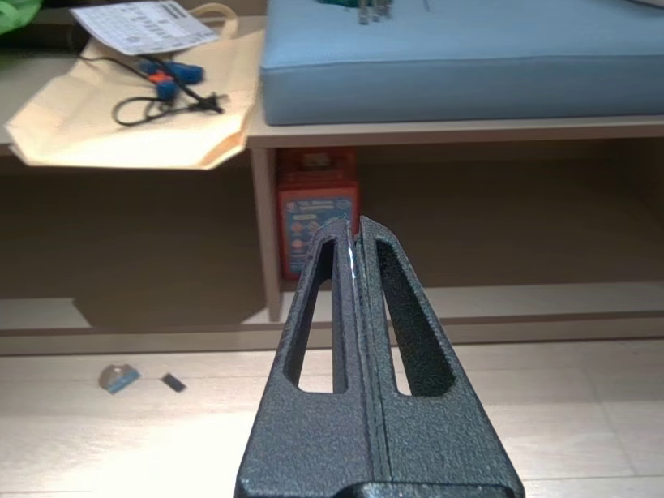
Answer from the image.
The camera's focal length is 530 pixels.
Give the depth of point <486, 78> relative to the camera.
a. 17.5 centimeters
b. 66.4 centimeters
c. 34.1 centimeters
-> b
Give the depth of point <515, 53> relative to the camera.
a. 123.8 centimeters
b. 233.1 centimeters
c. 65.8 centimeters
d. 438.9 centimeters
-> c
Give the depth of point <168, 464> relative to the camera.
a. 14.0 centimeters
b. 24.7 centimeters
c. 77.2 centimeters
d. 43.7 centimeters
-> c
Give the depth of point <174, 13> relative to the camera.
a. 57.0 centimeters
b. 94.8 centimeters
c. 157.6 centimeters
d. 261.9 centimeters
-> b
